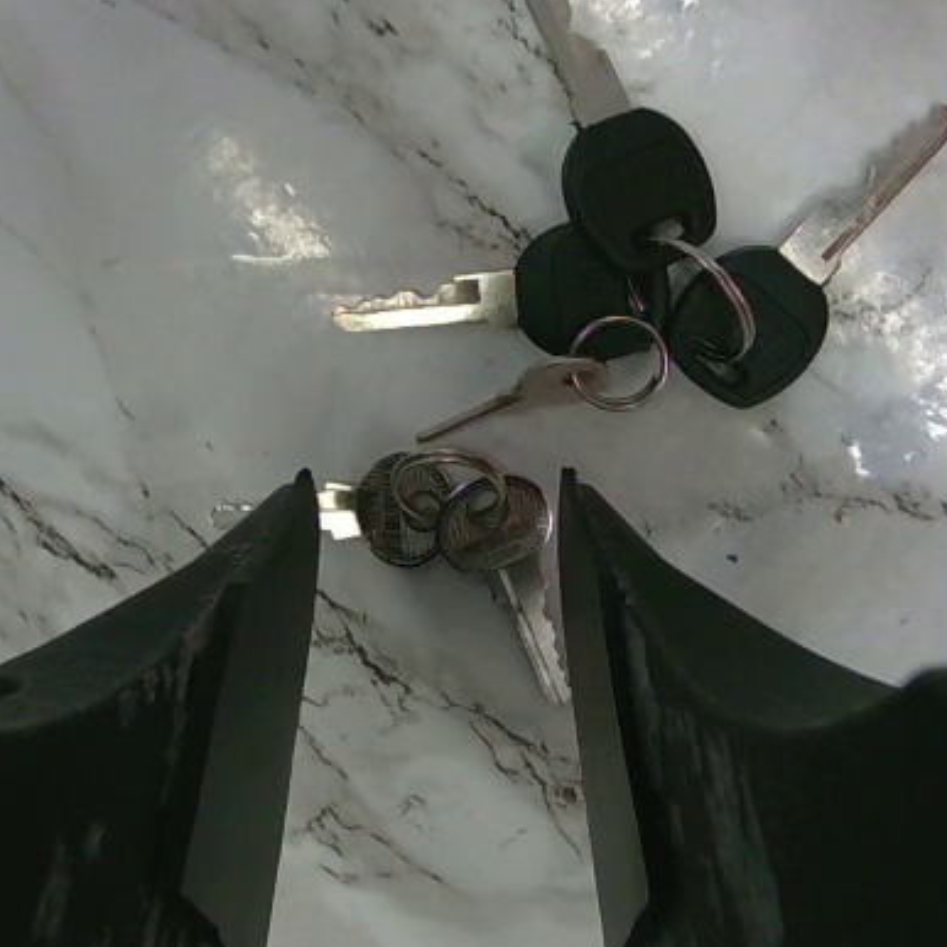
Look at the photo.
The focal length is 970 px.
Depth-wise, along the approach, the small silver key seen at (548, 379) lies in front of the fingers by 2 cm.
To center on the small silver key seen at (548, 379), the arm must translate right.
